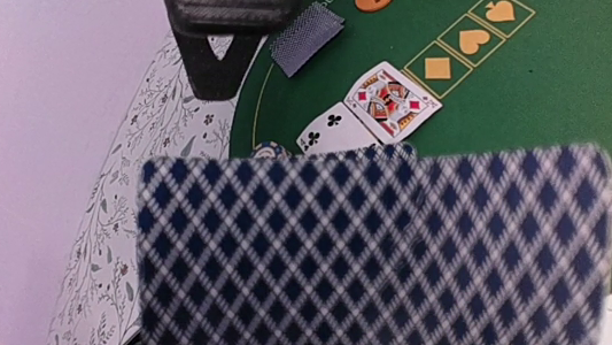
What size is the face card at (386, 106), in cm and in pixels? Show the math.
Actual size ≈ 6.0 cm
Endpoints: (366, 127), (411, 82)
Size in the image = √((411 − 366)² + (127 − 82)²) = 64 px
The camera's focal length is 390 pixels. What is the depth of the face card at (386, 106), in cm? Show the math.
Depth = focal length × actual size ÷ size in the image = 390 × 6.0 ÷ 64 = 36.6 cm
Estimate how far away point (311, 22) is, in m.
0.455
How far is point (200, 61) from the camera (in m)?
0.134
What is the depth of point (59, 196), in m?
0.530
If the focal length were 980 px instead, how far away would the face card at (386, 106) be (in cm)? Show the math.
Depth = focal length × actual size ÷ size in the image = 980 × 6.0 ÷ 64 = 91.9 cm
